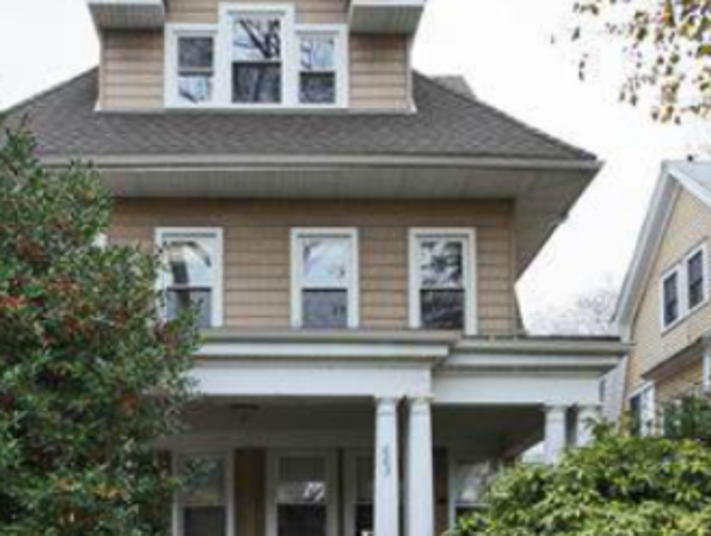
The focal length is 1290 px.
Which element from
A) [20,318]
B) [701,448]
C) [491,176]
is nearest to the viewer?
[20,318]

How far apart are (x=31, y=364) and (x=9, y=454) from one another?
2.56 ft

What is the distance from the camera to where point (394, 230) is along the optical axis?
50.0ft

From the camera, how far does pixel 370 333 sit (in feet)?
41.8

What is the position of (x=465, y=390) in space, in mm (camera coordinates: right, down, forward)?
(1141, 1278, 13574)

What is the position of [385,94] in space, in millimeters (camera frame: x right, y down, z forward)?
(354, -2128, 16091)

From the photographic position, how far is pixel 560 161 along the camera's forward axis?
48.2 feet

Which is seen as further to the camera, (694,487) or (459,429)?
(459,429)

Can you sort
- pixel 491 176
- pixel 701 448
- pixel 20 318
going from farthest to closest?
pixel 491 176
pixel 701 448
pixel 20 318

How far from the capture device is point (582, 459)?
11414 millimetres

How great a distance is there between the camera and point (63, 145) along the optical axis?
47.7ft

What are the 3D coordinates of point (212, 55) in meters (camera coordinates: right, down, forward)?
(-1.76, -2.62, 15.93)

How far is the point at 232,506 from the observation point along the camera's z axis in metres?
15.8

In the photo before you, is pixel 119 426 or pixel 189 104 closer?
pixel 119 426

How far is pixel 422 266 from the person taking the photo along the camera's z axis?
599 inches

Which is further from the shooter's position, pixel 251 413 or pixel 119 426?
pixel 251 413

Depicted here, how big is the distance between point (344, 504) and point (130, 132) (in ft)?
17.4

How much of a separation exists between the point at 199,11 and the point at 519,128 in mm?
4137

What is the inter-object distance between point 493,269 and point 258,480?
3.95 meters

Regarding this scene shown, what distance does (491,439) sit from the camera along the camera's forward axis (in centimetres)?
1688

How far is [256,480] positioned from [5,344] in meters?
6.67

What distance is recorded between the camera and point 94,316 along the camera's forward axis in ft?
32.8

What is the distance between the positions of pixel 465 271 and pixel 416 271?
22.7 inches
